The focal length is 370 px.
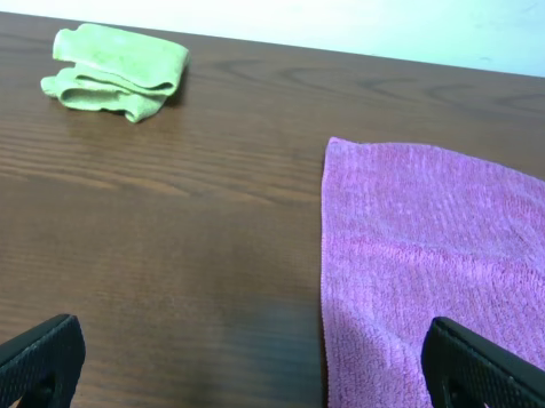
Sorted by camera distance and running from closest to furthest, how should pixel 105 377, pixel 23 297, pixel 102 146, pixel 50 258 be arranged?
1. pixel 105 377
2. pixel 23 297
3. pixel 50 258
4. pixel 102 146

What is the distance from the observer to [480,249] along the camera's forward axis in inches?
12.65

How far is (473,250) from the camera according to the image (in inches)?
12.55

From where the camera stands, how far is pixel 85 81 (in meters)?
0.36

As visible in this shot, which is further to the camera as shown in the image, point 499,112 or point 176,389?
point 499,112

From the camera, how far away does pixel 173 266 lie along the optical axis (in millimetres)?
264

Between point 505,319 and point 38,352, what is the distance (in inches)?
11.78

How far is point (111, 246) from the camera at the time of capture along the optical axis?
10.56 inches

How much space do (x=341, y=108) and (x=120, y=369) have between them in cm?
37.0

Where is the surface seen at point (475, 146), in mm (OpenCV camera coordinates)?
(232, -66, 438)

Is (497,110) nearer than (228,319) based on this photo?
No

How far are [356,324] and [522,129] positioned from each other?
0.39 m

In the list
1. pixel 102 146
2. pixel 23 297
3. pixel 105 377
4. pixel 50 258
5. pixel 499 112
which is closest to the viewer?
pixel 105 377

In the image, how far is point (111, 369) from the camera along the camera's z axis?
208 millimetres

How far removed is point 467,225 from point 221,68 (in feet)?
1.14

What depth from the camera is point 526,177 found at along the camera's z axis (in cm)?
40.1

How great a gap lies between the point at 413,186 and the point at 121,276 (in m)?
0.28

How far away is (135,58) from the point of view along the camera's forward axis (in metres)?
0.39

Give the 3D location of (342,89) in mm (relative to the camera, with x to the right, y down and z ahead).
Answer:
(91, -150, 493)

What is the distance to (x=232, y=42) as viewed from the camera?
555mm

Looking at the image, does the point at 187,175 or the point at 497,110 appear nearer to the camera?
the point at 187,175

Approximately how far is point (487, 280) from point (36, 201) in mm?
362

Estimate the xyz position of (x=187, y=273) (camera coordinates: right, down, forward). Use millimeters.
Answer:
(-61, 50, 261)
